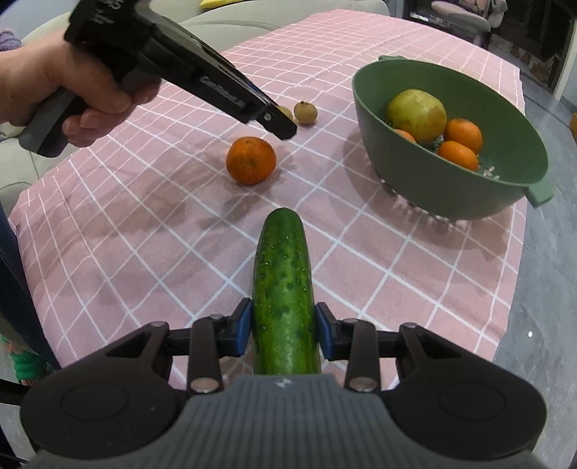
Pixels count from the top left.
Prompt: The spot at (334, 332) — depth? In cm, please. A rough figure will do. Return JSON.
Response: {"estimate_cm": 10}

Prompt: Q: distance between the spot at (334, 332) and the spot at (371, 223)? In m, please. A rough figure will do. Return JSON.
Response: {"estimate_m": 0.14}

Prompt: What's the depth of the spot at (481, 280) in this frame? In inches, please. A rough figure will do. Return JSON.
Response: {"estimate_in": 7}

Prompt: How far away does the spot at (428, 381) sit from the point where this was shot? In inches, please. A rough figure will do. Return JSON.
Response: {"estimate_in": 2}

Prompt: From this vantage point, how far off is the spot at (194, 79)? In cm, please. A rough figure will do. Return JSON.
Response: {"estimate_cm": 12}

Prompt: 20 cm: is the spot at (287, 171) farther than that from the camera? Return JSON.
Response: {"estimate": true}

